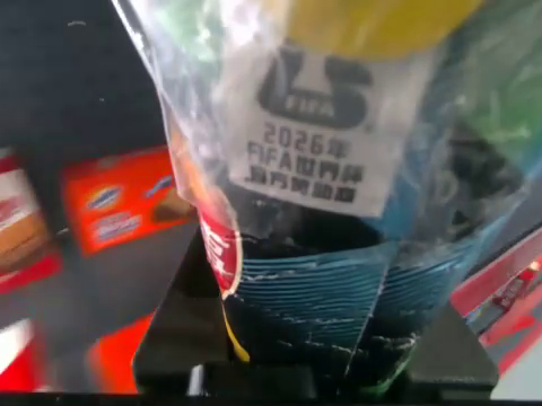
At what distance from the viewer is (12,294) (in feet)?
0.463

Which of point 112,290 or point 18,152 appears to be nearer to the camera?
point 18,152

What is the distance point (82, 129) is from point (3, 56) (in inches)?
1.25

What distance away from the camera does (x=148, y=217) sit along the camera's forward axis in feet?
0.549

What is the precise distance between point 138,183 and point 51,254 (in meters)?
0.045

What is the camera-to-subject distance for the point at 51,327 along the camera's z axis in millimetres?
157

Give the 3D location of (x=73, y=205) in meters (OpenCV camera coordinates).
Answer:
(-0.078, 0.001, 0.143)

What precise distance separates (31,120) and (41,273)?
0.205ft

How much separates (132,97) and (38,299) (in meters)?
0.092

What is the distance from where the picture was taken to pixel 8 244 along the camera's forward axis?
0.133 meters

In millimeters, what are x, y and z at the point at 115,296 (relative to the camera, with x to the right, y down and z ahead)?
(-74, 45, 174)

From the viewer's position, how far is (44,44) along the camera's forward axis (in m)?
0.117

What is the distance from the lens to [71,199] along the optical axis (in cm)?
14.2

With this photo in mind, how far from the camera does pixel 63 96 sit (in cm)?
12.6

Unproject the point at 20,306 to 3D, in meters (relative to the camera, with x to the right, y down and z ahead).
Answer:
(-0.102, 0.042, 0.145)

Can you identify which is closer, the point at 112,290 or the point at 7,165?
the point at 7,165

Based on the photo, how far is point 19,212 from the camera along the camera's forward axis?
0.132 m

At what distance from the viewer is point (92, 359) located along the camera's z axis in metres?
0.179

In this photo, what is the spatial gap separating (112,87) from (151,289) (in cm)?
10.1
